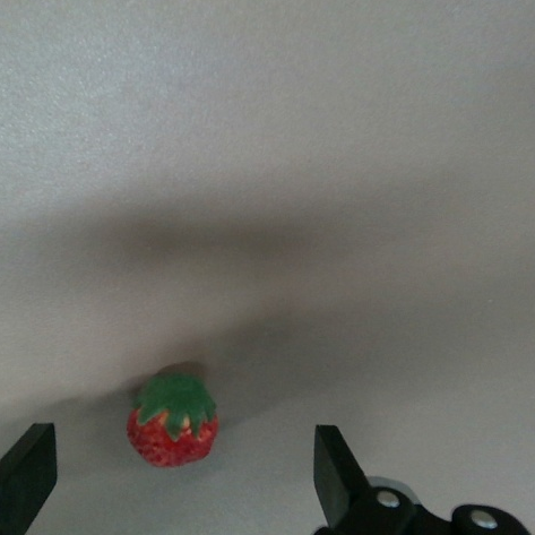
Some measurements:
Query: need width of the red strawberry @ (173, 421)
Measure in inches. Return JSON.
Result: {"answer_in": 1.2}
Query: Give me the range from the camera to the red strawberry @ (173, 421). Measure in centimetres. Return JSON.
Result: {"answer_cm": 14.3}
